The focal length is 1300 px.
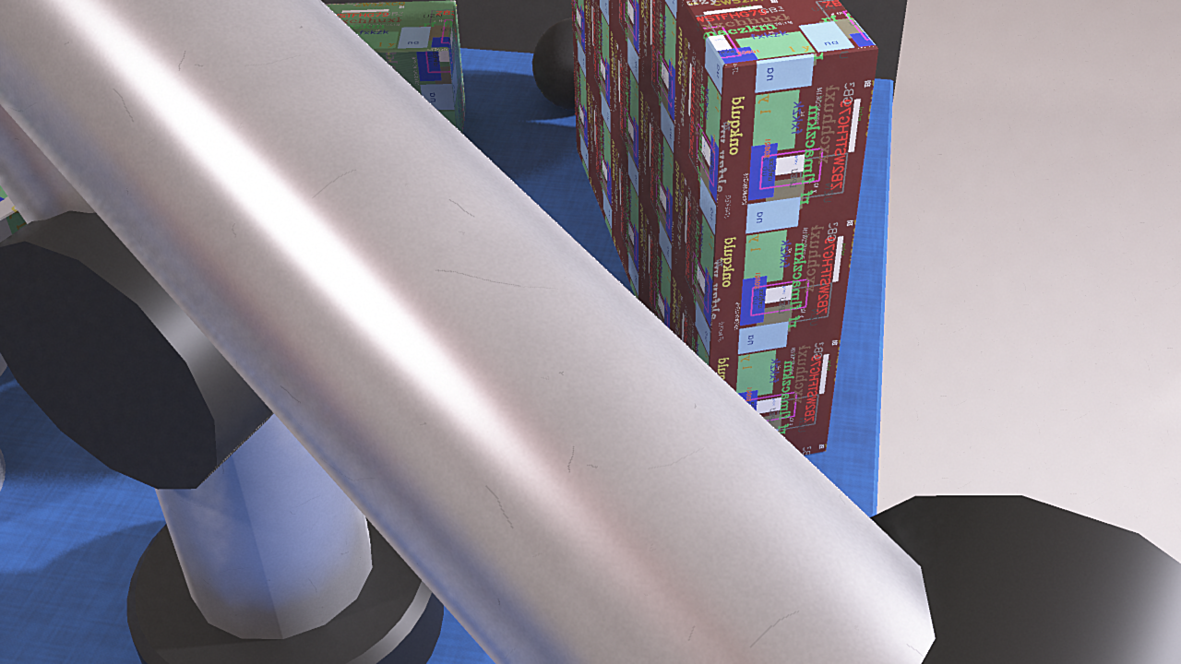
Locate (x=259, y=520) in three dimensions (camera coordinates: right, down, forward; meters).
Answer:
(-0.109, 0.062, 0.428)

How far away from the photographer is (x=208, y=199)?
24.6 centimetres

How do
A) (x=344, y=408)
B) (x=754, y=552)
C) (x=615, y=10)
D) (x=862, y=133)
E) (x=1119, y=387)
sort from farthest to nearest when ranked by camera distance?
1. (x=1119, y=387)
2. (x=615, y=10)
3. (x=862, y=133)
4. (x=344, y=408)
5. (x=754, y=552)

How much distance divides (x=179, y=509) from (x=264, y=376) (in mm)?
204

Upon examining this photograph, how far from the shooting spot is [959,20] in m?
2.68

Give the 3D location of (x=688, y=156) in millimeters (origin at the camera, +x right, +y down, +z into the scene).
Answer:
(39, -69, 515)

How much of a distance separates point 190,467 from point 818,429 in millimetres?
289

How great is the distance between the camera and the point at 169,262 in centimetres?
25.7

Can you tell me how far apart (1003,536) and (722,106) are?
0.26 metres

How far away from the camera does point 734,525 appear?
212mm

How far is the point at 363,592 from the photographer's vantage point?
48.2 cm

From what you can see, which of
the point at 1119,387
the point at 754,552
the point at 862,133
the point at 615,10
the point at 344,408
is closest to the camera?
the point at 754,552

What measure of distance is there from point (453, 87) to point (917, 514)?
56.0 cm

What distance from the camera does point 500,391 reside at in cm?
22.3

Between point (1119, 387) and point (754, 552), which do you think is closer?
point (754, 552)

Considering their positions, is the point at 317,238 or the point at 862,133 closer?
the point at 317,238

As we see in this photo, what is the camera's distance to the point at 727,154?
1.542 feet

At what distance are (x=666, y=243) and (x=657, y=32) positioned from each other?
0.309 ft

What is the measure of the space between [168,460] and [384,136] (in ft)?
0.58

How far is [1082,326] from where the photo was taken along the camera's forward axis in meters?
1.92

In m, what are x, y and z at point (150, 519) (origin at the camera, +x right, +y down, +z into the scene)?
(-0.189, 0.081, 0.560)

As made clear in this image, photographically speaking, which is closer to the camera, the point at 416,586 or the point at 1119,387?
the point at 416,586

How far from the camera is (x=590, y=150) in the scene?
0.74 metres
